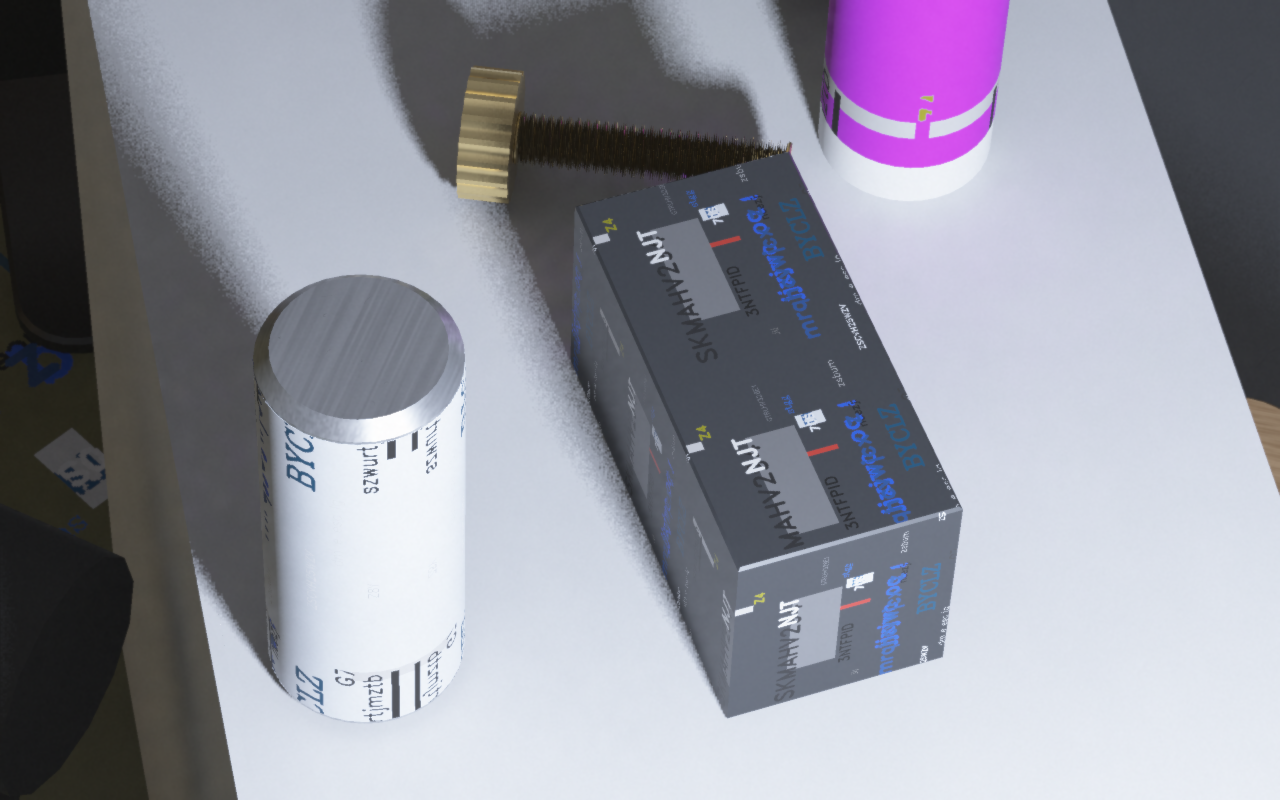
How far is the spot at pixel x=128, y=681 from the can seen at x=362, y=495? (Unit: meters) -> 0.7 m
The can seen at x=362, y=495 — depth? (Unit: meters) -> 1.3 m
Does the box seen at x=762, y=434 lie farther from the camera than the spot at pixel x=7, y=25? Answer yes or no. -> No
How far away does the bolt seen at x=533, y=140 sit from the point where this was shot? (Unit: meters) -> 1.4 m
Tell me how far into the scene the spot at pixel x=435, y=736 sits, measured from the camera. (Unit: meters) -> 1.3 m
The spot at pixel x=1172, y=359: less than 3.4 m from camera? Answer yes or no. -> Yes
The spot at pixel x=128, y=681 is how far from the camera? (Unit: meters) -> 2.0 m
